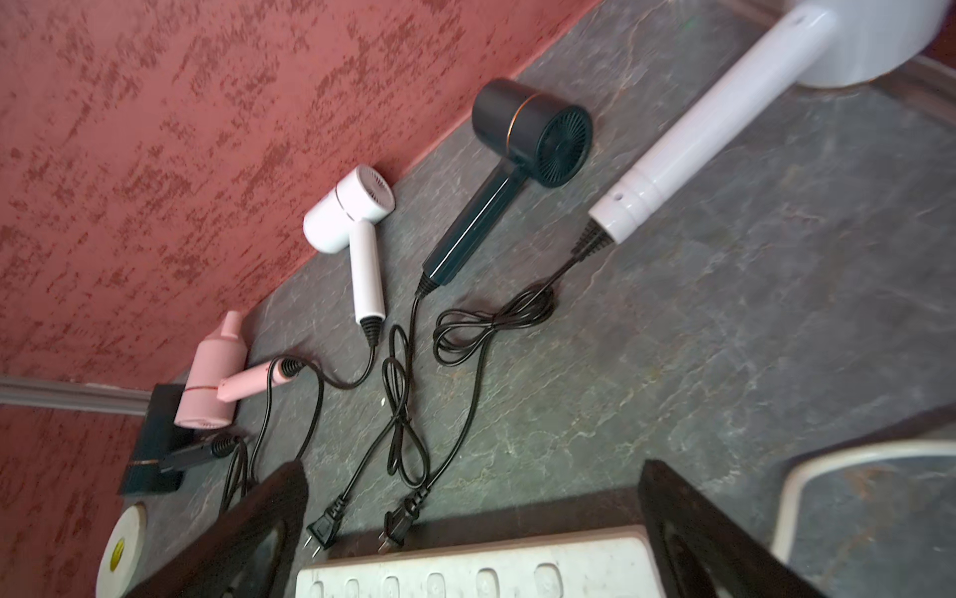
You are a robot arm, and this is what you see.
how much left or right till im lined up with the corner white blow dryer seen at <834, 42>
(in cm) Right: 21.4 centimetres
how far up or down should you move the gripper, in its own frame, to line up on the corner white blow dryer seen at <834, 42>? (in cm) Up: 12.3 centimetres
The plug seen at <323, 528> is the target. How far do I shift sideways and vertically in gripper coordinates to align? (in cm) Left: 14.4 centimetres, then down: 24.4 centimetres
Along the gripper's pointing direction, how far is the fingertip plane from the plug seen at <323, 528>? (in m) Approximately 0.130 metres
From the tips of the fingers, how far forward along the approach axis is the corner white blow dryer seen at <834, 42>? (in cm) Approximately 17.9 centimetres
